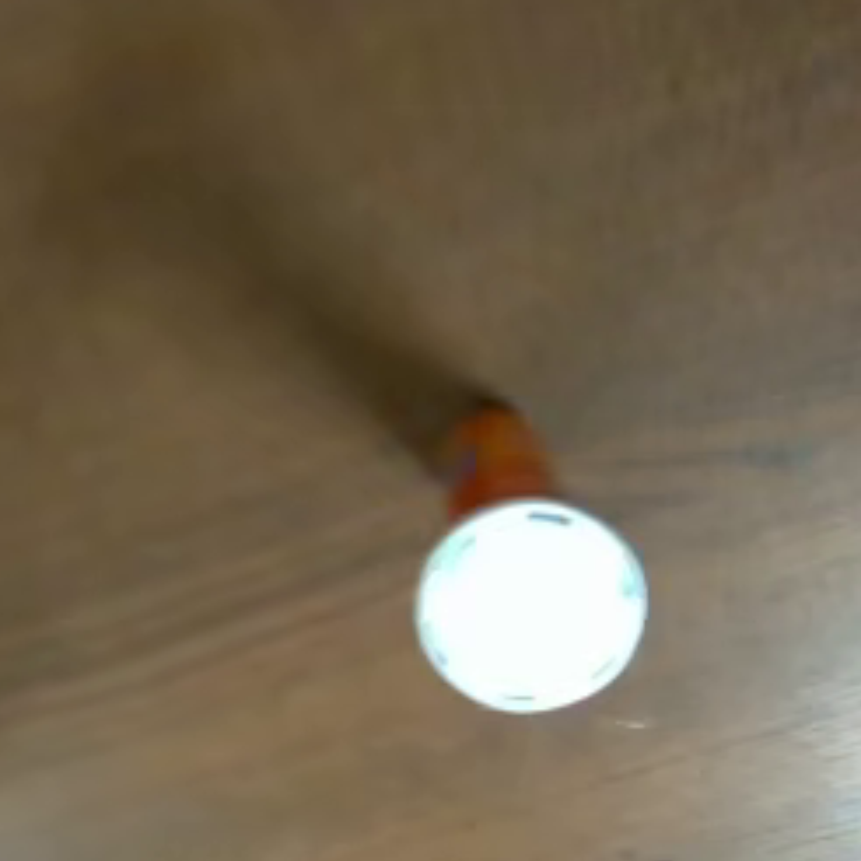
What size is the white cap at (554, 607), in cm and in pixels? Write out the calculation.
True size ~ 3.5 cm
Edges: (418, 607), (645, 607)
Size in the image = 645 - 418 = 227 px
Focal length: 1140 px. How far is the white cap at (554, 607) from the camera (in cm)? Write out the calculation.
Distance from the camera = focal length * true size / size in the image = 1140 * 3.5 / 227 = 17.6 cm
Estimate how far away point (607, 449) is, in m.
0.307
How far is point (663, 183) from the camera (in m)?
0.287
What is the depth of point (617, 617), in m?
0.177
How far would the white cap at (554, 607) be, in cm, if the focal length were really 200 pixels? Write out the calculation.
Distance from the camera = focal length * true size / size in the image = 200 * 3.5 / 227 = 3.1 cm
